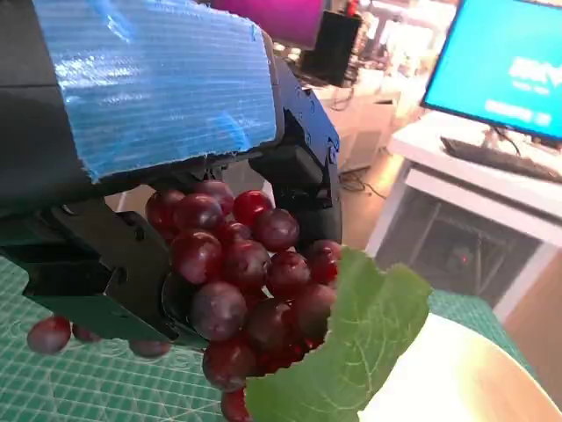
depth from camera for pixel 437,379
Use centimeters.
33.1
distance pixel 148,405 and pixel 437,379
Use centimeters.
26.3
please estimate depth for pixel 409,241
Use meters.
1.583
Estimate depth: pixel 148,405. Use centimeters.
24.3
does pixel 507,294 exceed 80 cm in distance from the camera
Yes
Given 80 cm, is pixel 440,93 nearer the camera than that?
No
